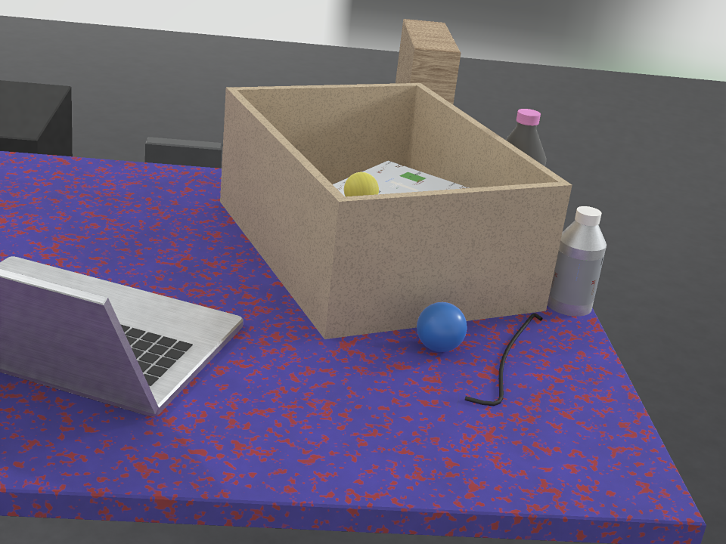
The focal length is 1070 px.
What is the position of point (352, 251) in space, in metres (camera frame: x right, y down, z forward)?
(-0.012, -0.022, 1.172)

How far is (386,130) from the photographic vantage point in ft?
5.173

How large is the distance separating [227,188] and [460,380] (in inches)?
19.81

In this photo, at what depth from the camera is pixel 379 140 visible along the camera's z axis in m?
1.580

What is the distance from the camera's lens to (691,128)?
201.60 inches

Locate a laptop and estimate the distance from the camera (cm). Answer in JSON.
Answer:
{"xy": [94, 341], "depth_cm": 94.2}

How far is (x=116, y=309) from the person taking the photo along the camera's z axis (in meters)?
1.197

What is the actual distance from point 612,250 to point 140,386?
2.926 m

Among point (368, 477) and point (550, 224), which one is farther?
point (550, 224)

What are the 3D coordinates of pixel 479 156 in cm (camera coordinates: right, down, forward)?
(15.6, -15.4, 142.1)

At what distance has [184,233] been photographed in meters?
1.422

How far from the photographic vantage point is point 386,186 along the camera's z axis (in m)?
1.376

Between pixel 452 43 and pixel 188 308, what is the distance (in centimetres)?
299.2

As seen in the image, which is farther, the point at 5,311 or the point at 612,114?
the point at 612,114

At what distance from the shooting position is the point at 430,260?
122.2 centimetres

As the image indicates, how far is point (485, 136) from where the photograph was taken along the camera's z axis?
1.404 m

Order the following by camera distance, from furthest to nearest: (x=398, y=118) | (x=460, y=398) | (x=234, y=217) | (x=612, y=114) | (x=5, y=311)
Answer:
(x=612, y=114) > (x=398, y=118) > (x=234, y=217) > (x=460, y=398) > (x=5, y=311)

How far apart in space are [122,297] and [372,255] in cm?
29.3
